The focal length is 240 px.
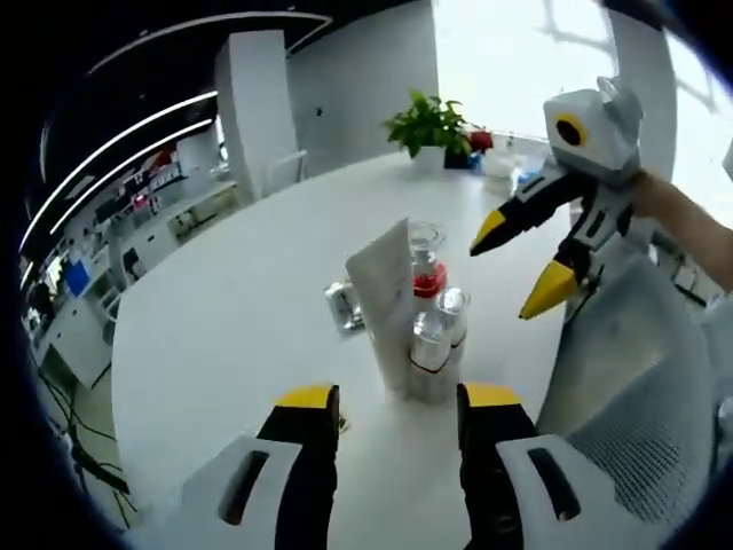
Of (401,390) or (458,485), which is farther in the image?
(401,390)

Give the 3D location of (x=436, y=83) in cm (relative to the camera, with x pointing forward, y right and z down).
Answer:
(172.4, 44.5, -190.8)

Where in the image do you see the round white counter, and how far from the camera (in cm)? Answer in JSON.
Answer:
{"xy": [228, 309], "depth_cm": 39.0}

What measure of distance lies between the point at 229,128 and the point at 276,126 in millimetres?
538

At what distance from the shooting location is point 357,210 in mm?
686

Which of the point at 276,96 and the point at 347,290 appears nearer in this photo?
the point at 347,290

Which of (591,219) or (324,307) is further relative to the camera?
(324,307)

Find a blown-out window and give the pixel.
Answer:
(517, 56)

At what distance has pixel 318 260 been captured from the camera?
485 mm

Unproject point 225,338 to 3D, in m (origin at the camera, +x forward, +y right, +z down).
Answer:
(0.332, -0.280, 0.096)

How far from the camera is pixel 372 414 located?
0.235 meters

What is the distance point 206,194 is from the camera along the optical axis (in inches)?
67.75

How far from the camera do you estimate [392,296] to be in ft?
0.531

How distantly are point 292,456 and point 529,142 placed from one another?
7.795ft

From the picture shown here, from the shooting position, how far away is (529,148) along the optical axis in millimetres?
1653

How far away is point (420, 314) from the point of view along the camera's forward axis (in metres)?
0.192

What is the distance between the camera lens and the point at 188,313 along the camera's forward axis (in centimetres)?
39.0

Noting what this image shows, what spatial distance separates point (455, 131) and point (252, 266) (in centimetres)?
88.3

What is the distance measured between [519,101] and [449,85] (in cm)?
67.2
